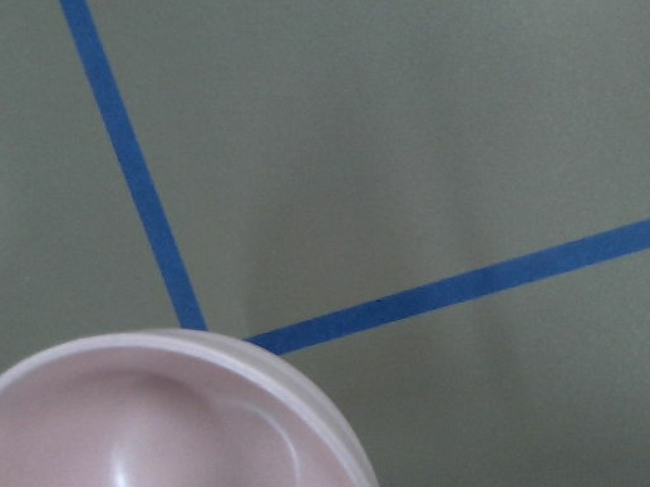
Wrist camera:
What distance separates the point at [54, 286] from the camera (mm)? About 231 millimetres.
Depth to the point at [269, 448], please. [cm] About 19.8 centimetres.
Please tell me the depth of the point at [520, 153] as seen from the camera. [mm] About 199 millimetres.
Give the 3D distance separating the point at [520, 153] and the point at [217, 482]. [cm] About 15.4 centimetres.
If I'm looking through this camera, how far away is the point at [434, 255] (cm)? About 20.7 centimetres.
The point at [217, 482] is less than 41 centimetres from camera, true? Yes.
